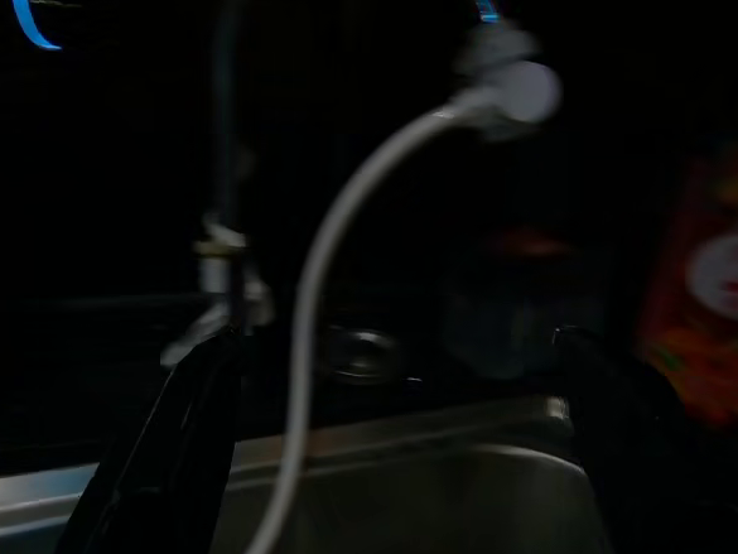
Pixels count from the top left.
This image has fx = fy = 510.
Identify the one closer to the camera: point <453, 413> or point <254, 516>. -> point <254, 516>
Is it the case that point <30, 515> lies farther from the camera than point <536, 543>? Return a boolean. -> false
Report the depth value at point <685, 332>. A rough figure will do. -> 36 cm
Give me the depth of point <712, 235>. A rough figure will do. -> 34 cm
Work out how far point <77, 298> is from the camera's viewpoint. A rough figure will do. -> 36 cm
